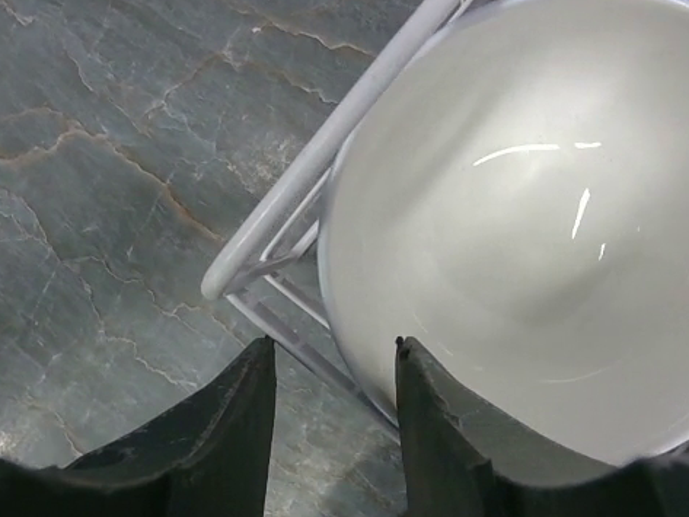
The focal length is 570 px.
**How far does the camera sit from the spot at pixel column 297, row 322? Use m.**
~0.250 metres.

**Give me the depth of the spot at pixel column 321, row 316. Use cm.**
~24.9 centimetres.

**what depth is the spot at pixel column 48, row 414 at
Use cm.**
~25.9 centimetres.

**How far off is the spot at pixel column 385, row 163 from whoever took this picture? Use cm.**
~14.3 centimetres.

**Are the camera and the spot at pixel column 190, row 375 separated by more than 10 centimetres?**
Yes.

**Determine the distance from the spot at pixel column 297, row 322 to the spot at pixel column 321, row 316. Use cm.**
~1.1 centimetres.

